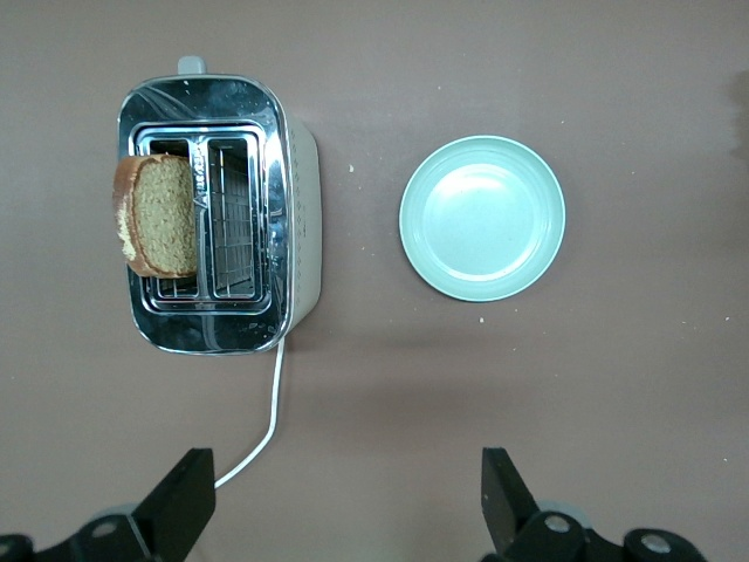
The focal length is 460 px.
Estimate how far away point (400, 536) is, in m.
0.632
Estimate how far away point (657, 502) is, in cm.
61.2
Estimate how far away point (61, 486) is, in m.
0.640
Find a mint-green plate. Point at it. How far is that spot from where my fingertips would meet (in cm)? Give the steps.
Where the fingertips would meet: at (350, 457), depth: about 16.4 cm
Mint-green plate: at (482, 205), depth: about 56.0 cm
Ahead = object depth - fingertip depth = 56.0 - 16.4 = 39.6 cm
Right of the fingertips: about 13.9 cm
Down from the fingertips: about -16.2 cm
Straight-line distance = sqrt(ahead^2 + right^2 + down^2) = sqrt(39.6^2 + 13.9^2 + (-16.2)^2) = 45.0 cm
